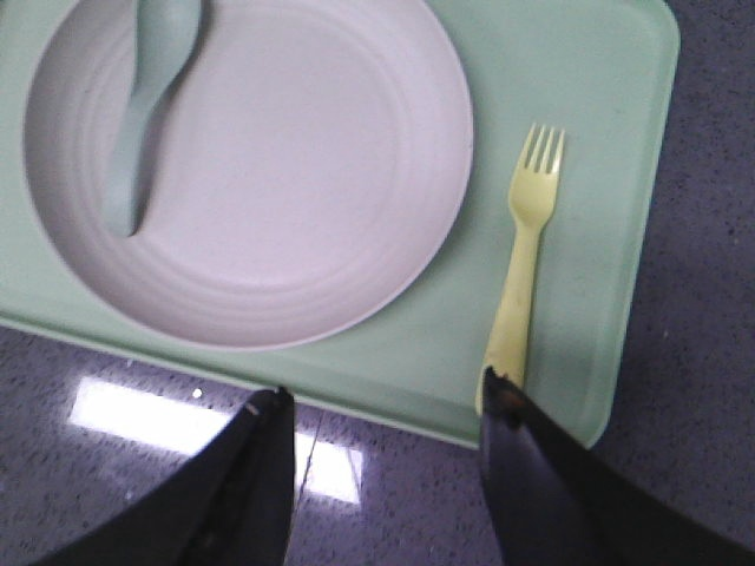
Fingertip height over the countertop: 188 mm.
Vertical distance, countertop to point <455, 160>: 22 mm.
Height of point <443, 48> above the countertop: 20 mm.
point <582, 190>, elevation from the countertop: 0 mm.
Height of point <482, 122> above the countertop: 0 mm.
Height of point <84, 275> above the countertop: 29 mm.
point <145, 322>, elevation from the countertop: 30 mm.
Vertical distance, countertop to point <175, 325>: 26 mm.
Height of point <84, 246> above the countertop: 20 mm.
